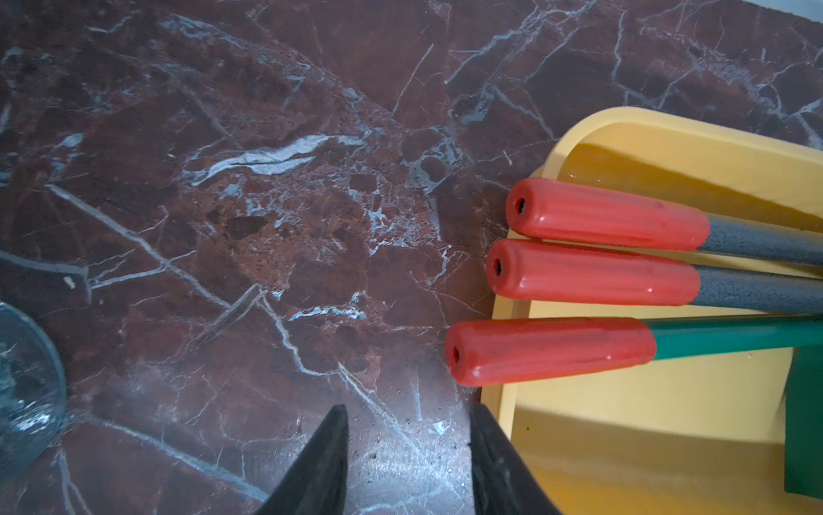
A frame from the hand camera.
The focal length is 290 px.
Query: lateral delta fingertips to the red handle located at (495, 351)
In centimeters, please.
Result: The sideways correction needed to align the end effector with the red handle located at (495, 351) is 3.5 cm to the right.
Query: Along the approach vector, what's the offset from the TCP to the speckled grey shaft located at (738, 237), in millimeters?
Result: In the gripper's forward direction, the gap from the tips to the speckled grey shaft located at (738, 237) measures 89 mm.
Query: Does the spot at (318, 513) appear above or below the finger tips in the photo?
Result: In the photo, the spot at (318, 513) is below the finger tips.
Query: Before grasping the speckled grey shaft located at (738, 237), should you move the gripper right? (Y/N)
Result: Y
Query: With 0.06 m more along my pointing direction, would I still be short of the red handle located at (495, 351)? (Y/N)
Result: N
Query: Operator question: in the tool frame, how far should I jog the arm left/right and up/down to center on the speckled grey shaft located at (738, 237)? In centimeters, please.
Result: To center the speckled grey shaft located at (738, 237) on the tool axis, the gripper moves 18.8 cm to the right and 2.3 cm up.
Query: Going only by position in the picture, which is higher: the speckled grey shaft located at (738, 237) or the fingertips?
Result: The speckled grey shaft located at (738, 237) is higher in the picture.
